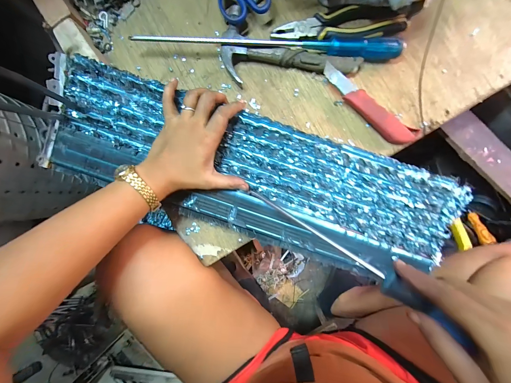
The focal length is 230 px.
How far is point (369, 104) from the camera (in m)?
0.318
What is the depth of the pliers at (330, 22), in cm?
33.1
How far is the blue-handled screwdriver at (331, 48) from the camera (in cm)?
33.2
